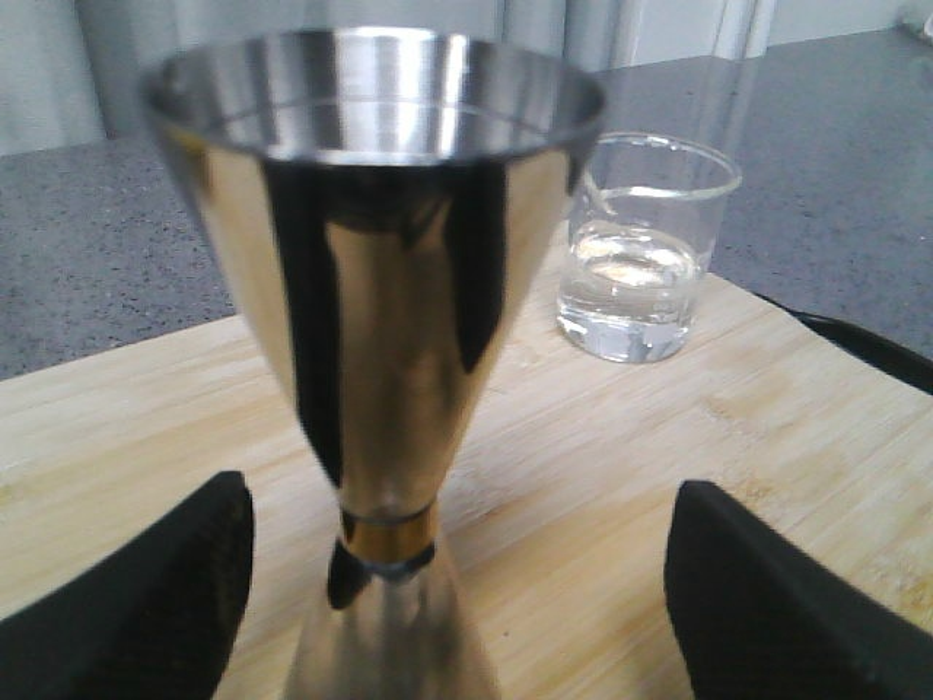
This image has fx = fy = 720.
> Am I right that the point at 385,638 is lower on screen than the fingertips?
yes
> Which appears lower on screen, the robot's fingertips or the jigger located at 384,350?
the robot's fingertips
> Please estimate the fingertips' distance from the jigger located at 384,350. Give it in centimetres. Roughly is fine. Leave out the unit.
5
